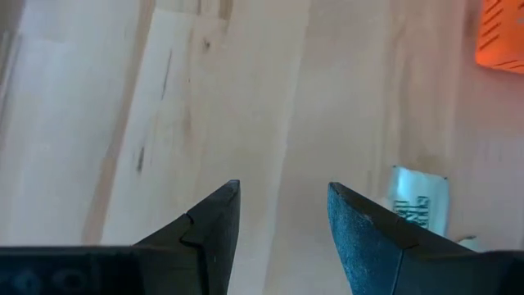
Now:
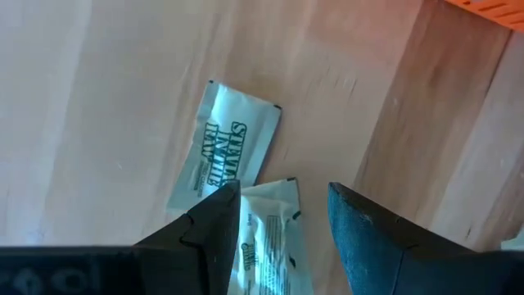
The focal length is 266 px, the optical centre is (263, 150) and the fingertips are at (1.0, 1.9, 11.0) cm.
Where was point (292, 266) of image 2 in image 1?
out of view
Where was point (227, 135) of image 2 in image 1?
[415, 208]
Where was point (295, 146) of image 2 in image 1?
[467, 208]
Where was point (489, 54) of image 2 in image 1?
out of view
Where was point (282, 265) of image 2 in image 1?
out of view
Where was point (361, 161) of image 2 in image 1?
out of view
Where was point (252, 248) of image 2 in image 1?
out of view
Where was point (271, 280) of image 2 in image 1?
out of view
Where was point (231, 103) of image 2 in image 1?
[413, 181]
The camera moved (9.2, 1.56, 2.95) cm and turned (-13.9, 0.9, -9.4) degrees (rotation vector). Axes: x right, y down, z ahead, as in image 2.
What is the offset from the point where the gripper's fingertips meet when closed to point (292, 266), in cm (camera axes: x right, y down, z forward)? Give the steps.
In image 1: out of view, so can't triangulate
Estimated depth ≈ 12.2 cm
Right of the camera = (x - centre x) * depth / focal length = (292 - 263) * 12.2 / 266 = 1.3 cm
Down from the camera = (y - centre y) * depth / focal length = (266 - 150) * 12.2 / 266 = 5.3 cm
Offset = (right, down, depth) - fingertips = (1.3, 5.3, 12.2) - (1.0, 1.9, 11.0) = (0.3, 3.4, 1.2) cm
Would the fingertips close on that exact spot? no
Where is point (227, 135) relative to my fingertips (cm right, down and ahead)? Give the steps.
In image 1: (415, 208)
Lens distortion: small
With the camera's turn undone = (415, 208) rotated by (13.9, -0.9, 9.4) degrees = (399, 165)
Shift in x = 399 - 227 = 172 px
Pixels from centre = 399 - 263 = 136 px
Depth = (focal length * move right - pixels from centre * move ahead) / shift = (266 * 9.2 - 136 * 2.95) / 172 = (2447.2 - 401.2) / 172 = 2046 / 172 = 11.9 cm
Right of the camera = (x - centre x) * depth / focal length = (227 - 263) * 11.9 / 266 = -1.6 cm
Down from the camera = (y - centre y) * depth / focal length = (135 - 150) * 11.9 / 266 = -0.7 cm
Offset = (right, down, depth) - fingertips = (-1.6, -0.7, 11.9) - (1.0, 1.9, 11.0) = (-2.6, -2.6, 0.9) cm
Would the fingertips close on that exact spot? no
